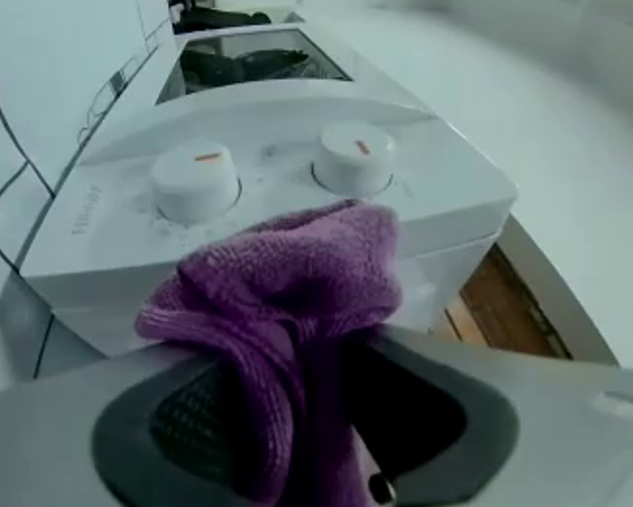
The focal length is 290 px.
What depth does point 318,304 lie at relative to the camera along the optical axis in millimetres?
102

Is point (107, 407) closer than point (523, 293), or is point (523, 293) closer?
point (107, 407)

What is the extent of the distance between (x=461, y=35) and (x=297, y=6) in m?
1.432

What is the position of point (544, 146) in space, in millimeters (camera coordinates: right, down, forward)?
(752, -305, 784)

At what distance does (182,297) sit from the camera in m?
0.095

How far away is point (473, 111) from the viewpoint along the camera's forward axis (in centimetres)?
89.8

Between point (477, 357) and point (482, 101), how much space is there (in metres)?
1.211

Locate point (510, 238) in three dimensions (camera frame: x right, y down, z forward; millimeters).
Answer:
(453, -16, 634)

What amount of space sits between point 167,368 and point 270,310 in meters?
0.037

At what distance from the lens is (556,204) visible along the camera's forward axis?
0.631 metres

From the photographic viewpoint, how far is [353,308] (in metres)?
0.103

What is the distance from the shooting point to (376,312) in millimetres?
105

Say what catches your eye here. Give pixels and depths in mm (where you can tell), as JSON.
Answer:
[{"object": "microwave", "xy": [250, 208]}, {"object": "purple cloth", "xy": [289, 306], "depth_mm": 101}]

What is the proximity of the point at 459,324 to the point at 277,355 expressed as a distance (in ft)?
2.046

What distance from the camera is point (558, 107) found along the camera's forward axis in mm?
985

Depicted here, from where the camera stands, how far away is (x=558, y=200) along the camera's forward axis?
639 millimetres

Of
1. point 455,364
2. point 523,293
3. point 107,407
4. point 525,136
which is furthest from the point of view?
point 525,136

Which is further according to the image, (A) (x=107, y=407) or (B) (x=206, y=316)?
(B) (x=206, y=316)
